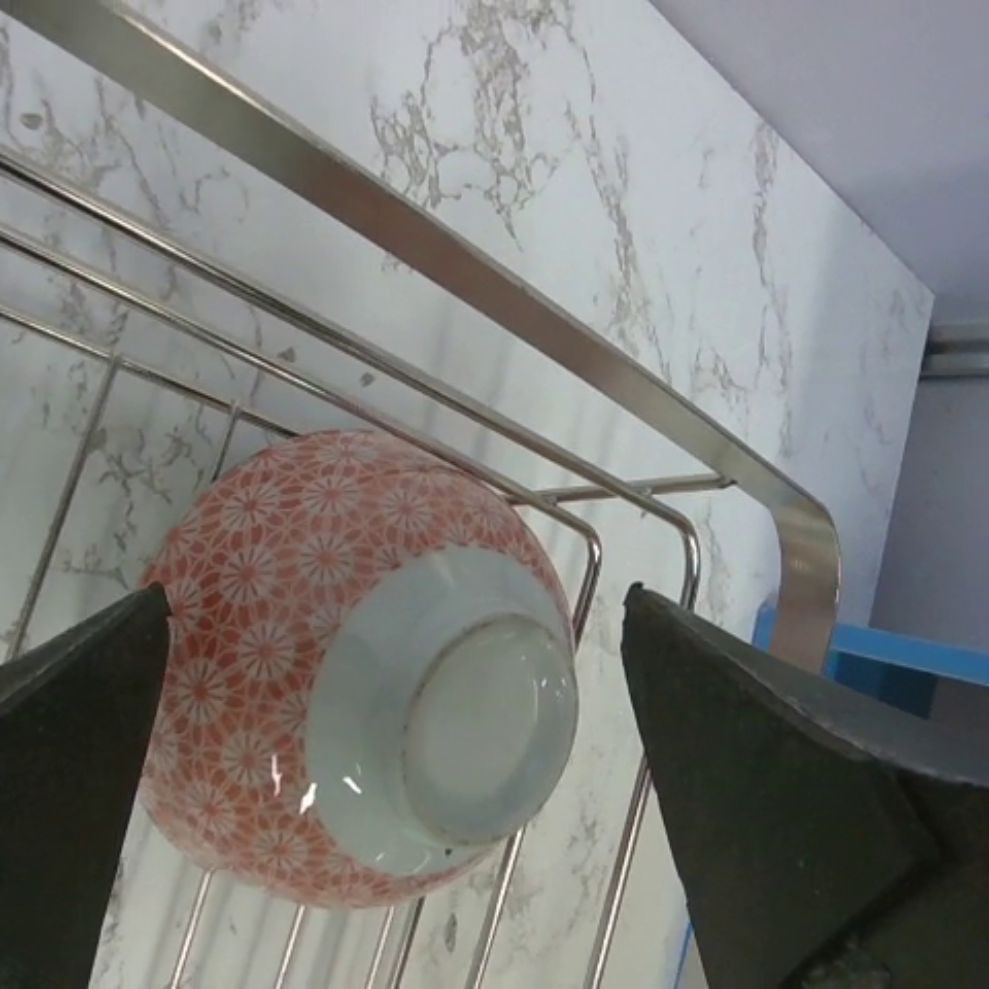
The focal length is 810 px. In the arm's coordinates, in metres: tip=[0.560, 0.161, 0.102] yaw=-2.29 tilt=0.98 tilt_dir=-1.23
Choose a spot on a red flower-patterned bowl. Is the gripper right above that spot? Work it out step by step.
Red flower-patterned bowl: pixel (367, 711)
Going straight down, the gripper lands at: (372, 603)
Error right in the picture: about -0.004 m
Error up in the picture: about -0.020 m
Picture right, in the arm's axes = (cos(yaw), sin(yaw)) = (cos(-2.29), sin(-2.29)) = (-0.659, -0.752)
Picture up, in the arm's axes = (-sin(yaw), cos(yaw)) = (0.752, -0.659)
Move = error right * picture right + error up * picture up = -0.004 * (-0.659, -0.752) + (-0.020) * (0.752, -0.659) = (-0.012, 0.016) m
Target = tip + move = (0.560, 0.161) + (-0.012, 0.016) = (0.548, 0.177) m
Length of the move = sqrt((-0.012)^2 + 0.016^2) = 0.02000 m
Lined up (within 0.02 m)? 0.02000 >= 0.02, so no
